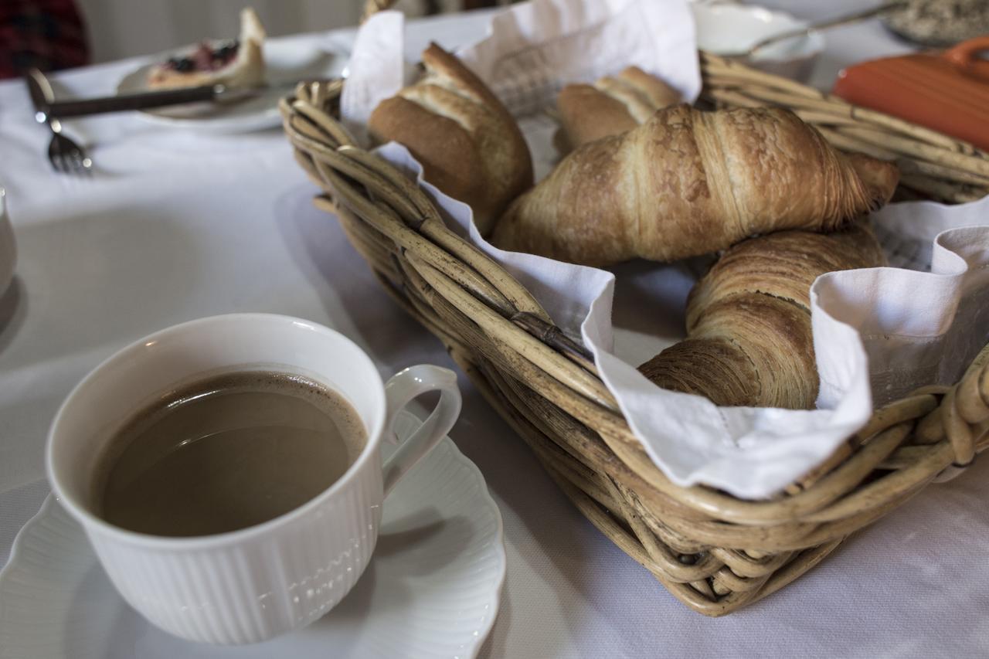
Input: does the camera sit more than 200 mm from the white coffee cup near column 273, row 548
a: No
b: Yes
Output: b
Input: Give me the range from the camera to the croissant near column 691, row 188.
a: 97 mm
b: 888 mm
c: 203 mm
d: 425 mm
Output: d
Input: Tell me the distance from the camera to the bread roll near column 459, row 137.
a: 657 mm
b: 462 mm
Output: b
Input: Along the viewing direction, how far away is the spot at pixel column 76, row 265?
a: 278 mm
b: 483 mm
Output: b
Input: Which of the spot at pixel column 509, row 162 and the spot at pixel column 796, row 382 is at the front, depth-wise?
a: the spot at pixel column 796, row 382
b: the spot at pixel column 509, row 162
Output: a
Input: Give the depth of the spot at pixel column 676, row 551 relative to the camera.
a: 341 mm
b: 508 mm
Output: a
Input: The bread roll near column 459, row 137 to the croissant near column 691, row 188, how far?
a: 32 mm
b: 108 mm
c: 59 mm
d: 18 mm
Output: b
